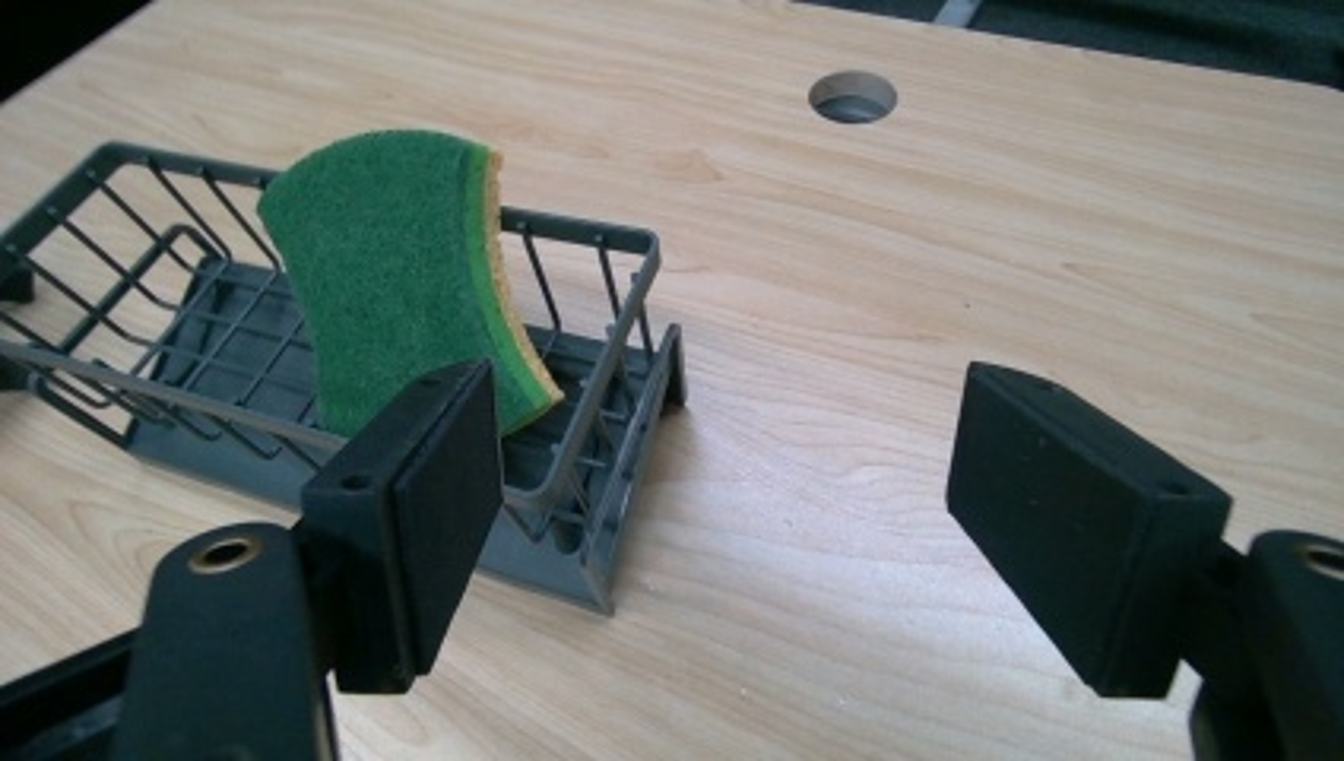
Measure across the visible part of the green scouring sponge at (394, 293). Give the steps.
Physical span ≈ 6.3 cm
Edges: (307, 316), (503, 265)
Span in the image = √((503 - 307)² + (316 - 265)²) = 203 px
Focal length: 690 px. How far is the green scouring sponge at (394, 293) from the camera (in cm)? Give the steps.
Distance = focal length × physical span / span in the image = 690 × 6.3 / 203 = 21.4 cm
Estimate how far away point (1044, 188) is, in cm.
34.2
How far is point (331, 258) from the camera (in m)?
0.209
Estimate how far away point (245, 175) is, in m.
0.252
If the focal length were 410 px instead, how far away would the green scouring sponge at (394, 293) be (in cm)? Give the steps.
Distance = focal length × physical span / span in the image = 410 × 6.3 / 203 = 12.7 cm
